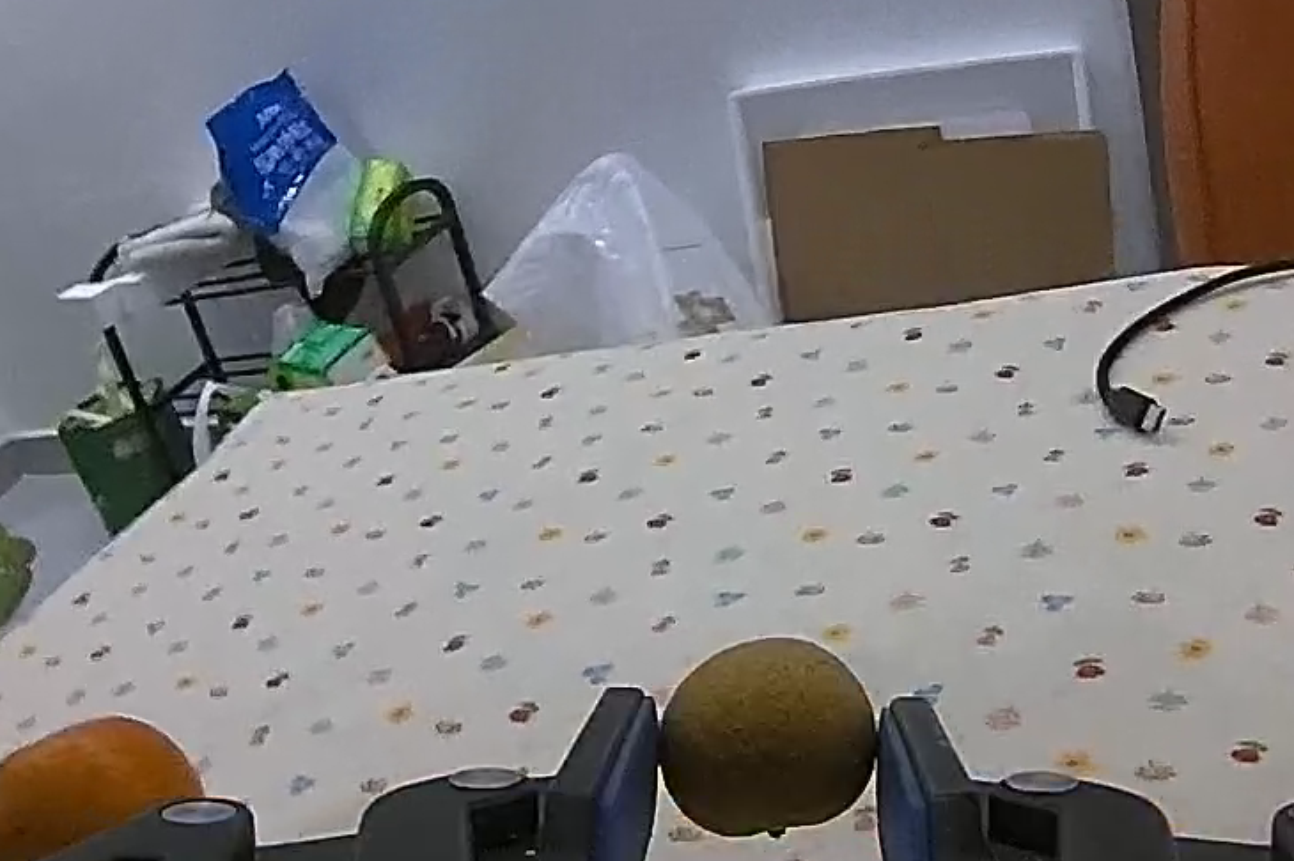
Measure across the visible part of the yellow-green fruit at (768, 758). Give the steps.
Actual size ≈ 2.1 cm
Edge pixels: (768, 640), (768, 831)
Size in the image = 831 − 640 = 191 px
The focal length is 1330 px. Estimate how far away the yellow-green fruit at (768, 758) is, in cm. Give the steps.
Distance = focal length × actual size / size in the image = 1330 × 2.1 / 191 = 14.6 cm
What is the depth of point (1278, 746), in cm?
25.7
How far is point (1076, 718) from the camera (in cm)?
28.1
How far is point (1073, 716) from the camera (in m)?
0.281
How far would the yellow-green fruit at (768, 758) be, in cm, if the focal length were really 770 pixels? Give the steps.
Distance = focal length × actual size / size in the image = 770 × 2.1 / 191 = 8.5 cm
